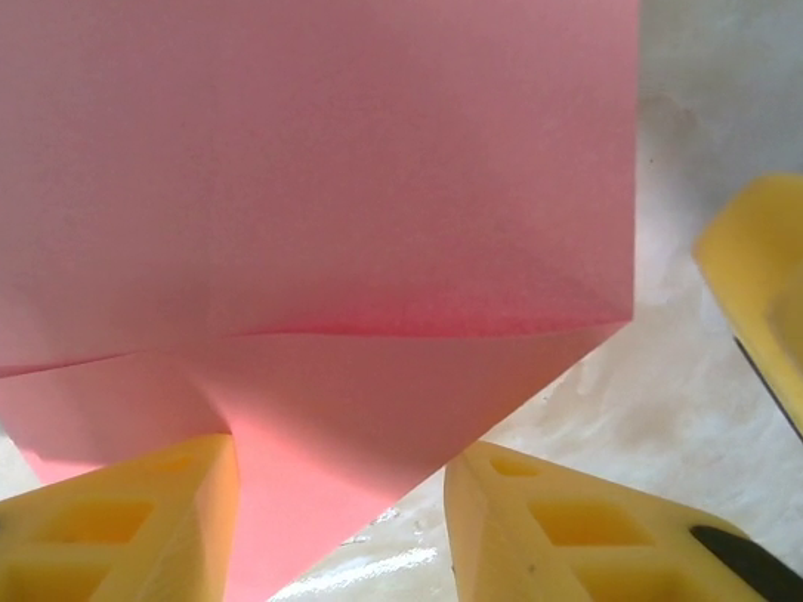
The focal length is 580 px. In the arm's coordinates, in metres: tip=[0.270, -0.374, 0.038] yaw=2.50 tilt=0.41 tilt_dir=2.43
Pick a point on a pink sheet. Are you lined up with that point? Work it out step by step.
Pink sheet: at (289, 159)
Going straight down, the gripper lands at: (333, 446)
Gap right in the image ≈ 0.001 m
Gap up in the image ≈ 0.044 m
Image right, in the arm's axes = (cos(yaw), sin(yaw)) = (cos(2.50), sin(2.50)) = (-0.801, 0.598)
Image up, in the arm's axes = (-sin(yaw), cos(yaw)) = (-0.598, -0.801)
Move = gap right × image right + gap up × image up = 0.001 × (-0.801, 0.598) + 0.044 × (-0.598, -0.801) = (-0.027, -0.035) m
Target = tip + move = (0.270, -0.374) + (-0.027, -0.035) = (0.243, -0.409) m
Length of the move = √((-0.027)² + (-0.035)²) = 0.044 m
Lined up (within 0.02 m)? 0.044 ≥ 0.02, so no
